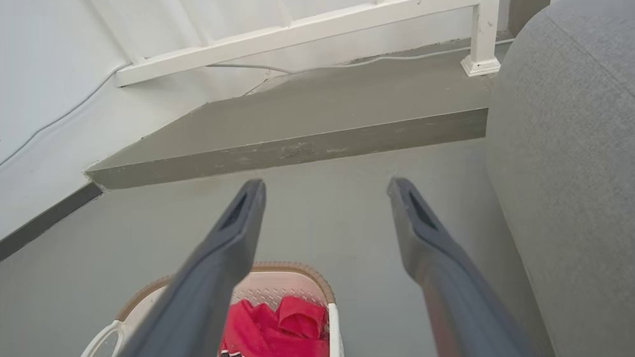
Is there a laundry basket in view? Yes.
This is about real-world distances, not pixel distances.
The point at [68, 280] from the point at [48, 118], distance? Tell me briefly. Somewhere around 14.7 in.
